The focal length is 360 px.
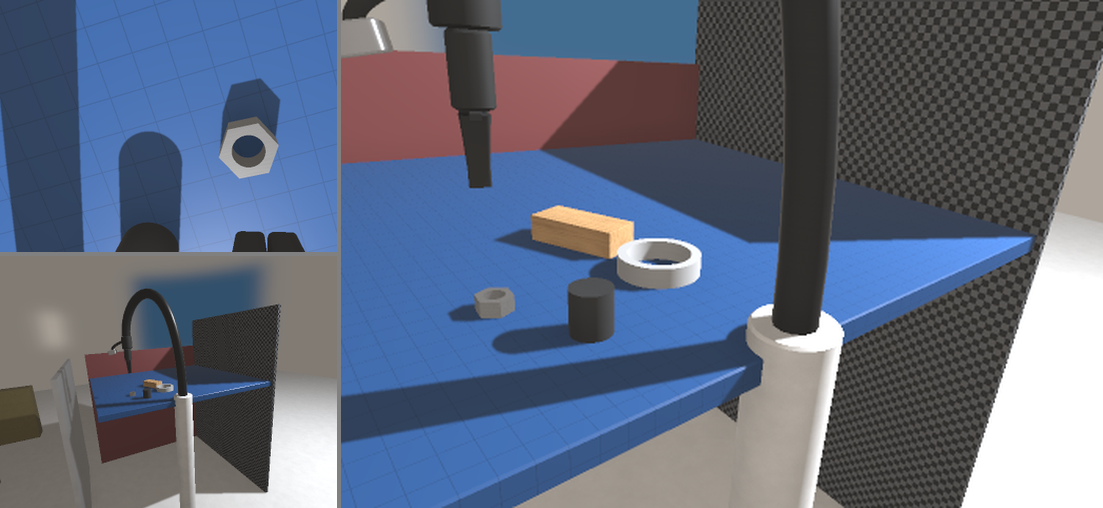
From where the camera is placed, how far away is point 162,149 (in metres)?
0.246

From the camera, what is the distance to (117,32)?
23.0 centimetres

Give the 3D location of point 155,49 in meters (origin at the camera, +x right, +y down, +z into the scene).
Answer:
(-0.008, -0.048, 0.229)

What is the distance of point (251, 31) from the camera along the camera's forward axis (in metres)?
0.215

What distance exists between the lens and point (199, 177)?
247 millimetres

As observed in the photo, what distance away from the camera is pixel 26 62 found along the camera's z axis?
246mm

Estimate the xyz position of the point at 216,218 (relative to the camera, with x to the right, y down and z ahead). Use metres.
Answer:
(0.034, 0.063, 0.252)

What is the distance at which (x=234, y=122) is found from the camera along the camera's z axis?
22.8cm

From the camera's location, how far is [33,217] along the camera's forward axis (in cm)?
27.6

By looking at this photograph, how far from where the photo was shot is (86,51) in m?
0.237

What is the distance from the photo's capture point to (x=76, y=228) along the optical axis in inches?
10.74

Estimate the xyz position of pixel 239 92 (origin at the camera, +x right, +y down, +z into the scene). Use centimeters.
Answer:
(4.5, -2.1, 22.6)
